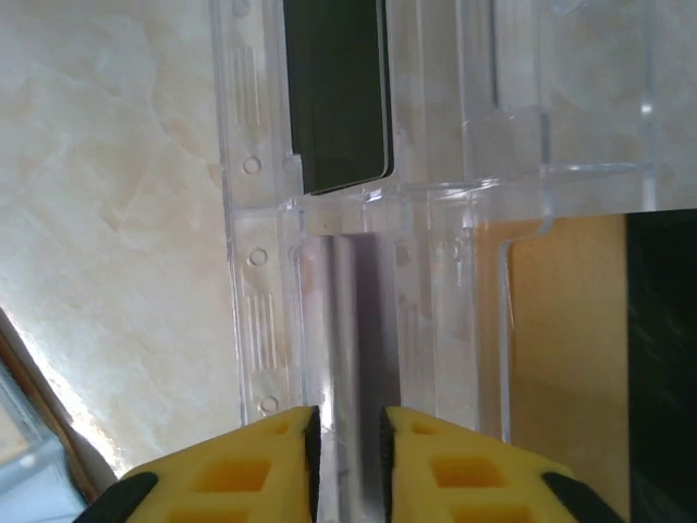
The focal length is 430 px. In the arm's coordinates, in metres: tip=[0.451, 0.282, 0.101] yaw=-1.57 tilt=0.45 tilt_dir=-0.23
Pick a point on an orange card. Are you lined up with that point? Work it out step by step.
Orange card: pixel (561, 349)
Where the gripper would land: (340, 391)
Gap right in the picture ≈ 0.047 m
Gap up in the picture ≈ 0.016 m
Picture right, in the arm's axes = (cos(yaw), sin(yaw)) = (cos(-1.57), sin(-1.57)) = (0.001, -1.000)
Picture up, in the arm's axes = (-sin(yaw), cos(yaw)) = (1.000, 0.001)
Move = gap right × picture right + gap up × picture up = 0.047 × (0.001, -1.000) + 0.016 × (1.000, 0.001) = (0.016, -0.047) m
Goal = tip + move = (0.451, 0.282) + (0.016, -0.047) = (0.467, 0.235) m
Length of the move = √(0.016² + (-0.047)²) = 0.050 m
Lined up (within 0.02 m)? 0.050 ≥ 0.02, so no
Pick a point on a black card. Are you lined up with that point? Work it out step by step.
Black card: pixel (337, 93)
Where the gripper would land: (340, 391)
Gap right in the picture ≈ 0.000 m
Gap up in the picture ≈ 0.083 m
Picture right, in the arm's axes = (cos(yaw), sin(yaw)) = (cos(-1.57), sin(-1.57)) = (0.001, -1.000)
Picture up, in the arm's axes = (-sin(yaw), cos(yaw)) = (1.000, 0.001)
Move = gap right × picture right + gap up × picture up = 0.000 × (0.001, -1.000) + 0.083 × (1.000, 0.001) = (0.083, 0.000) m
Goal = tip + move = (0.451, 0.282) + (0.083, 0.000) = (0.534, 0.282) m
Length of the move = √(0.083² + 0.000²) = 0.083 m
Lined up (within 0.02 m)? 0.083 ≥ 0.02, so no
